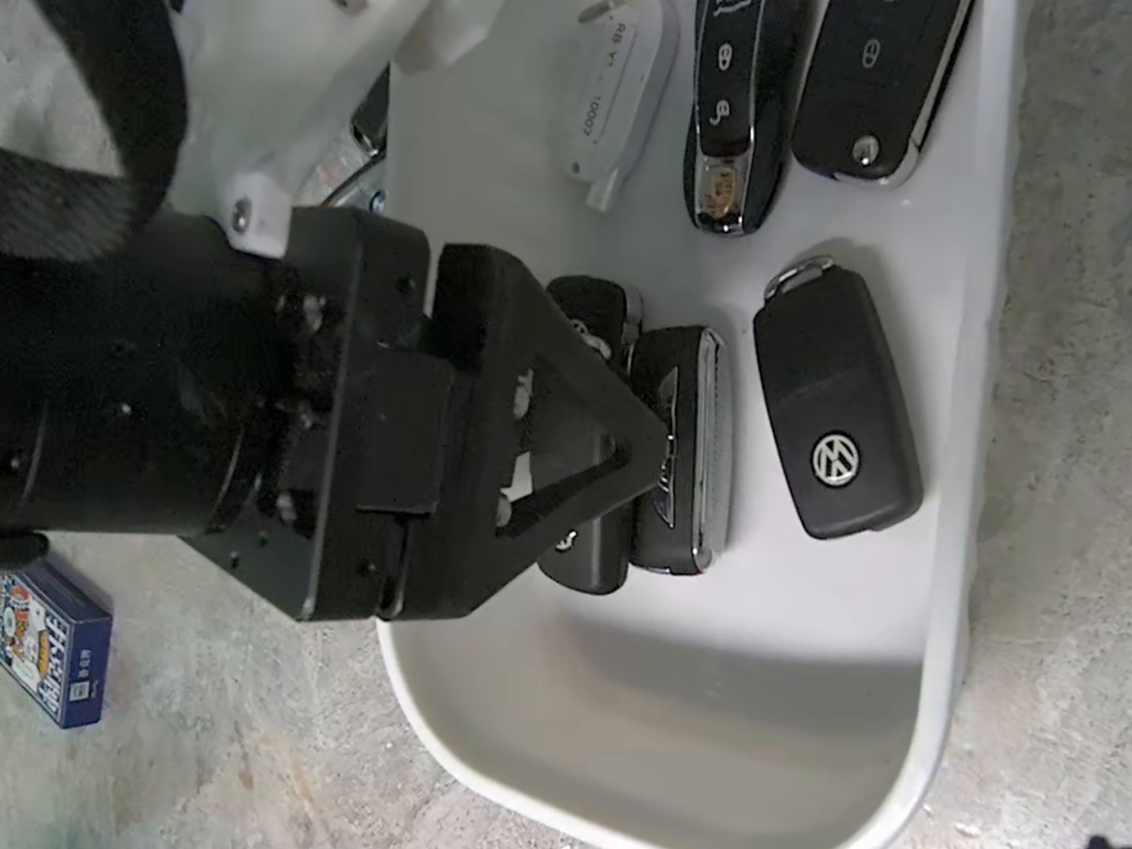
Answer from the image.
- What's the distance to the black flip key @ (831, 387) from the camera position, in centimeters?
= 23.5
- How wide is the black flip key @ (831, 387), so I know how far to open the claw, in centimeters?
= 3.5
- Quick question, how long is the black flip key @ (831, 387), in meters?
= 0.072
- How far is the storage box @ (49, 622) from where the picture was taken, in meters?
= 0.461
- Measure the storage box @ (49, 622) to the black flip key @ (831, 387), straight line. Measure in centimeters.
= 43.5
